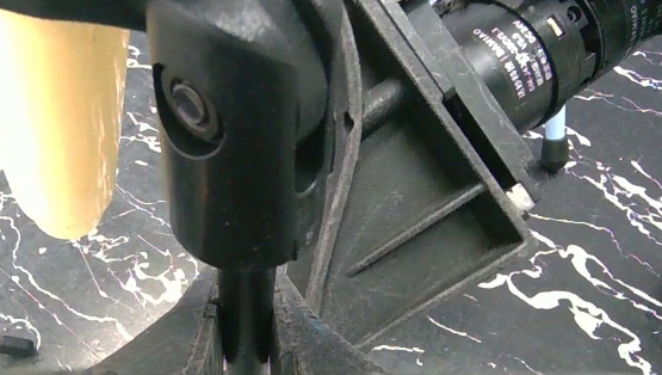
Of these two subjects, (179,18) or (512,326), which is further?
(512,326)

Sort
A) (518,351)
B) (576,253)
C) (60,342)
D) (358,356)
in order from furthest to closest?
(576,253)
(518,351)
(60,342)
(358,356)

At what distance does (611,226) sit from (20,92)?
42.3cm

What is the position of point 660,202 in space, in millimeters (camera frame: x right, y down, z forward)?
(250, 13, 434)

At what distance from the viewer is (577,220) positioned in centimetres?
41.5

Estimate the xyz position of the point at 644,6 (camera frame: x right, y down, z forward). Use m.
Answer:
(0.115, -0.067, 0.214)

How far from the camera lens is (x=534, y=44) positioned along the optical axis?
0.19 metres

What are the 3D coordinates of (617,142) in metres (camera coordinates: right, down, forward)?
(0.235, -0.036, 0.469)

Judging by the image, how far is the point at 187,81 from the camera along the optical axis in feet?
0.22

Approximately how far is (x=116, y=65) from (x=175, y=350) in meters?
0.06

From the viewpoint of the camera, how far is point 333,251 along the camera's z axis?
16.3 cm

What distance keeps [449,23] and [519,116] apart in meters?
0.04

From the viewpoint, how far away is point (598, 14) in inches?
8.05

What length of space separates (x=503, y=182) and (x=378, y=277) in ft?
0.17

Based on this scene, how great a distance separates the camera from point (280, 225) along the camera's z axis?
85mm

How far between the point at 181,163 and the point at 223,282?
3.1 cm

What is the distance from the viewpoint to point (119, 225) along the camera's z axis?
0.36 meters

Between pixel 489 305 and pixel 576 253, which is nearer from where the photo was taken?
pixel 489 305

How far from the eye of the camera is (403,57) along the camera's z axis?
0.16m

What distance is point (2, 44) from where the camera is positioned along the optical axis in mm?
75

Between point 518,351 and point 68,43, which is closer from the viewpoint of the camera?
point 68,43

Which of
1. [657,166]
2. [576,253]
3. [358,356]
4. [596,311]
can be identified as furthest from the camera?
[657,166]

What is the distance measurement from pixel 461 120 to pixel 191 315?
0.371 ft
